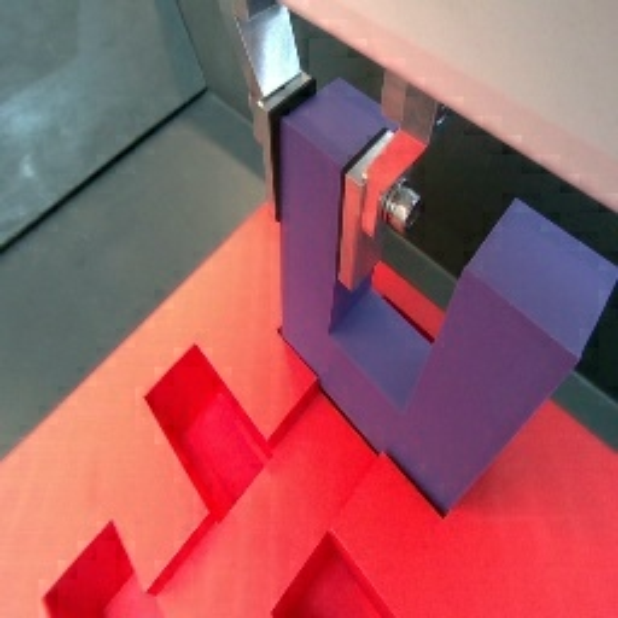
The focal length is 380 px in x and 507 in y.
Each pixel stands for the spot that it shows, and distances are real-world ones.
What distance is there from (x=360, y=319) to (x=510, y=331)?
0.263 ft

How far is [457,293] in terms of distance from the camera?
106 millimetres

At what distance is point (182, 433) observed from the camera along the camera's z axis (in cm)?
23.0

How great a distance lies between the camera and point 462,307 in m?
0.107

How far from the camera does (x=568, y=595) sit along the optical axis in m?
0.135

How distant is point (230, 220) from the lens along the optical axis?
324 mm

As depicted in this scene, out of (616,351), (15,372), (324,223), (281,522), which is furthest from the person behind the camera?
(15,372)

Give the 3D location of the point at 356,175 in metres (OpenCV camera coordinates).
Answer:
(0.016, -0.031, 0.115)

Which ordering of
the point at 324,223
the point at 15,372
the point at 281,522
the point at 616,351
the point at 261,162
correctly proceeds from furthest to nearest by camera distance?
1. the point at 261,162
2. the point at 15,372
3. the point at 616,351
4. the point at 281,522
5. the point at 324,223

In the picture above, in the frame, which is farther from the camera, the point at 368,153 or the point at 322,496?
the point at 322,496

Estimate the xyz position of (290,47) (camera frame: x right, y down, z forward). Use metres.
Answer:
(-0.004, -0.067, 0.129)

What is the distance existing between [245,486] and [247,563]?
0.053 m

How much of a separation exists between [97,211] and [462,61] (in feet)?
1.201

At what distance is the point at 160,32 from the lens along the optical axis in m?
0.404

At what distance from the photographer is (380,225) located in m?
0.121

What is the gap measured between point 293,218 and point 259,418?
0.076 meters

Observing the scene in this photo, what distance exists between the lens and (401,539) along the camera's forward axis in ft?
0.492

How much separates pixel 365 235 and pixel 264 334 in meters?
0.089

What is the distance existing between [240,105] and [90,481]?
303 mm

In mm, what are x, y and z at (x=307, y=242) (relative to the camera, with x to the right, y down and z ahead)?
(2, -20, 150)

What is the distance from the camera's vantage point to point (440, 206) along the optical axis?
0.258 metres

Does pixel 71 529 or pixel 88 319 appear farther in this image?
pixel 88 319
